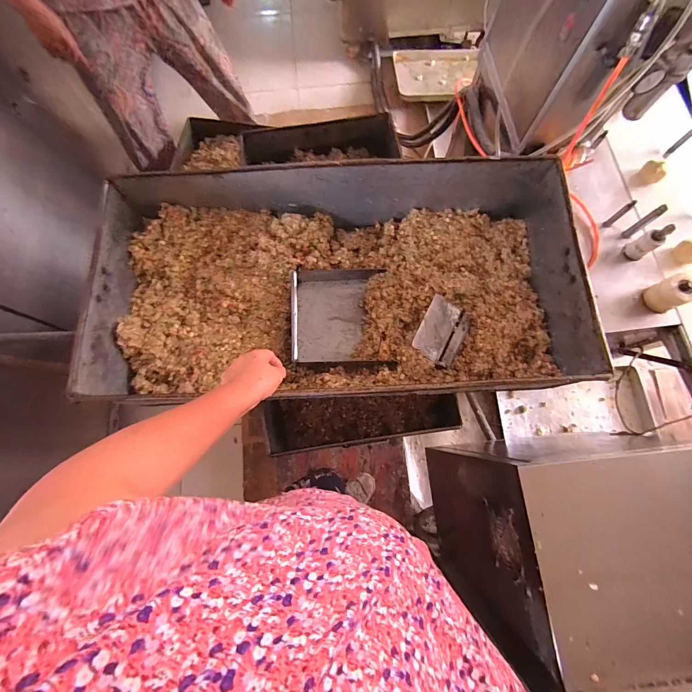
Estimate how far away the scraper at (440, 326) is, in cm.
69.2
